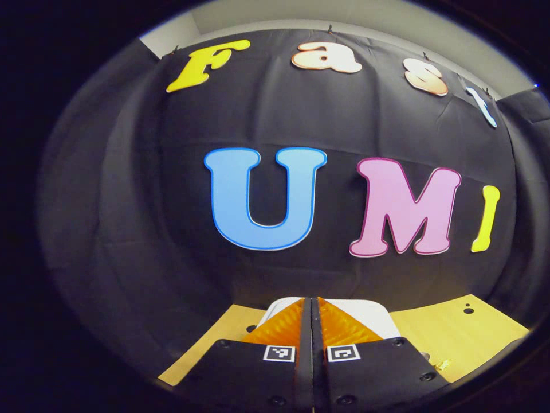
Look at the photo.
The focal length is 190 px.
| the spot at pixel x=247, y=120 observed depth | 46 centimetres |
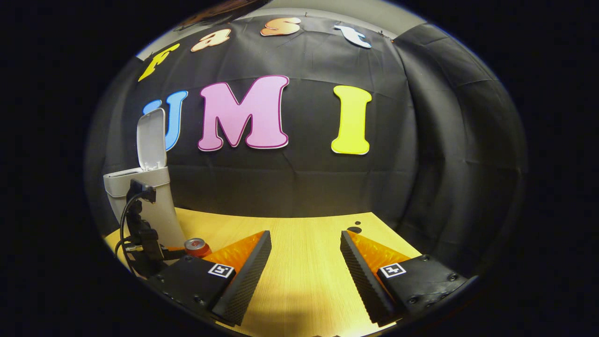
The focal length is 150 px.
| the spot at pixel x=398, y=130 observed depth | 52 centimetres |
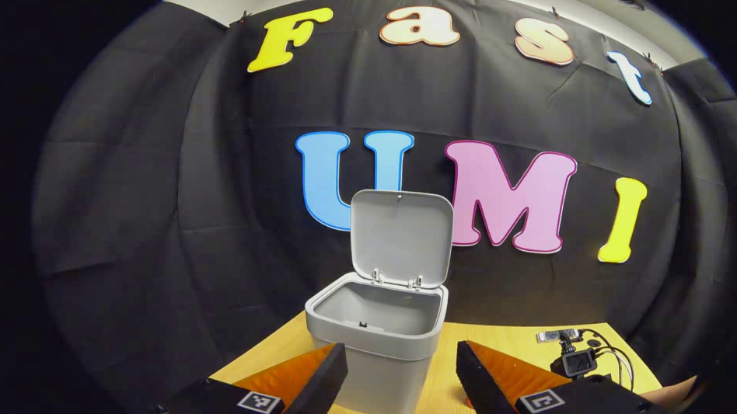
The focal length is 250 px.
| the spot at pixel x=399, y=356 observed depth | 27 centimetres |
